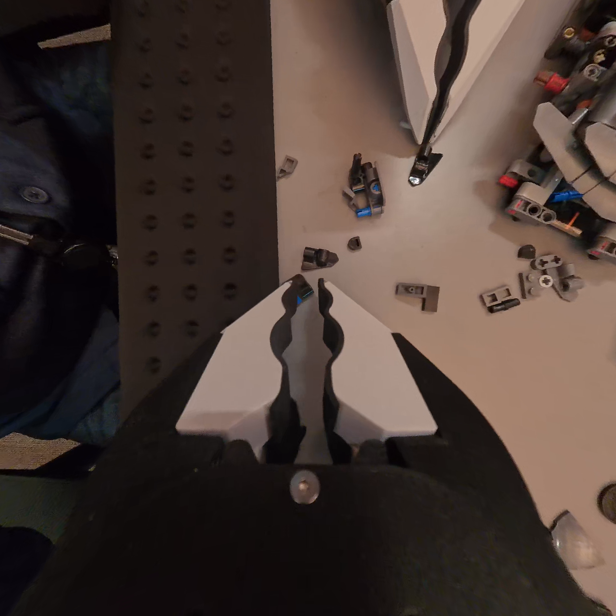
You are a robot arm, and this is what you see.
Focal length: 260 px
**Estimate the distance between the camera and pixel (241, 428).**
Somewhere near 0.06 metres.

**i need the depth for pixel (123, 604)**
Roughly 0.04 metres.

**Distance of pixel (356, 439) relative to pixel (245, 298)?**
Estimated: 0.11 metres.

**In the actual world, pixel (104, 213) is how far from pixel (123, 604)?**
It's about 0.26 metres.

**Estimate how far from the lens pixel (356, 439) is.**
Its depth is about 0.07 metres.

**Say the depth of pixel (581, 609).**
It's roughly 0.04 metres from the lens.

**Taking pixel (245, 298) as the closer one, how much farther is pixel (104, 213)?**
It's 0.06 metres deeper.

